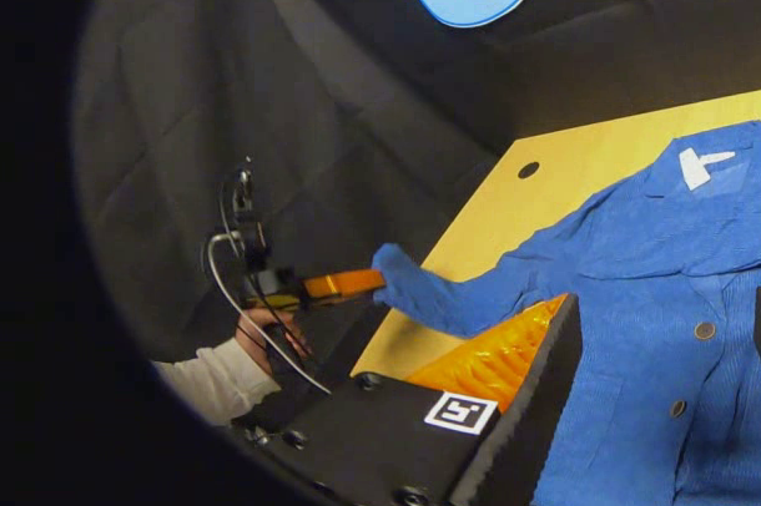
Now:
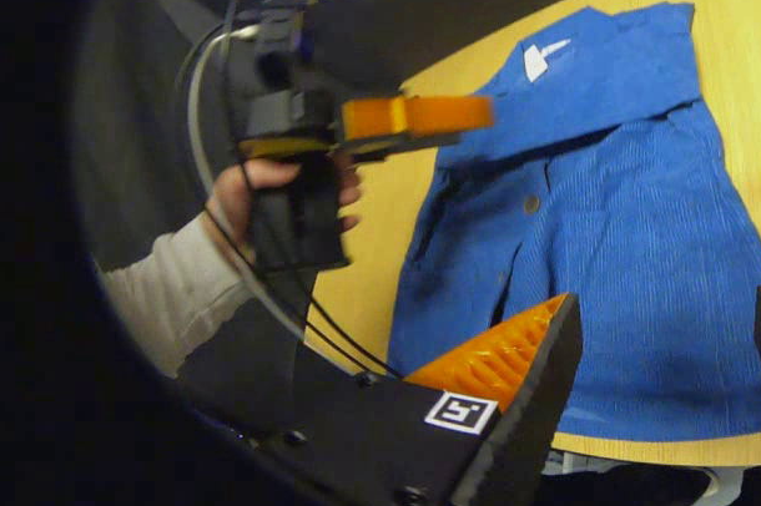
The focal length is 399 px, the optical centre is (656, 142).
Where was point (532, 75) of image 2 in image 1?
[691, 183]
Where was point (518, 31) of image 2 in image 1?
[671, 124]
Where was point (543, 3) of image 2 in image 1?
[700, 95]
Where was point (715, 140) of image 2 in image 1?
out of view
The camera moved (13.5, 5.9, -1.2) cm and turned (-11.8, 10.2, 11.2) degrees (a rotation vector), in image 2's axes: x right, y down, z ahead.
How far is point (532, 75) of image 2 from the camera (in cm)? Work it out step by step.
Match in image 1: (691, 183)
Lens distortion: too large to triangulate
Depth by eye ≈ 59.3 cm
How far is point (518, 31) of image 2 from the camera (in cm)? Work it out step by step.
Match in image 1: (671, 124)
Lens distortion: too large to triangulate
Depth by eye ≈ 73.1 cm
